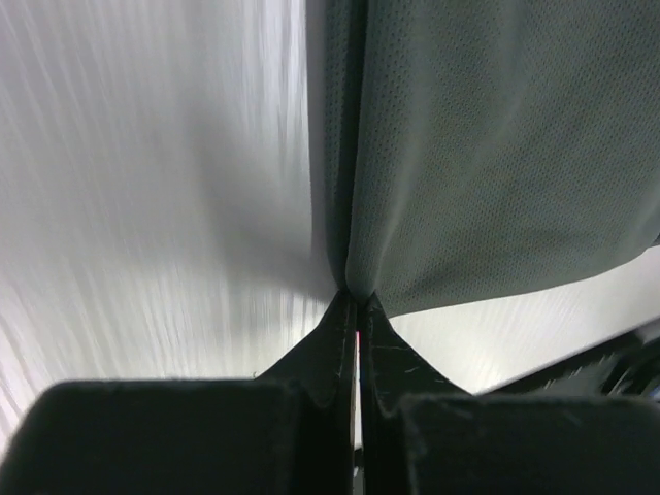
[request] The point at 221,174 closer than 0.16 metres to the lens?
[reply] Yes
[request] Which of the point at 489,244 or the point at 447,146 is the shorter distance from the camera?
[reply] The point at 447,146
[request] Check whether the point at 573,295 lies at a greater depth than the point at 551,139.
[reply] Yes
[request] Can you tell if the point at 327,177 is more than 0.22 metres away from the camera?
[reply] No
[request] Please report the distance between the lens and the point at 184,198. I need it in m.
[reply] 0.106 metres
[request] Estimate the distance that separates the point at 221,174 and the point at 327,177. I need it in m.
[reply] 0.027 metres
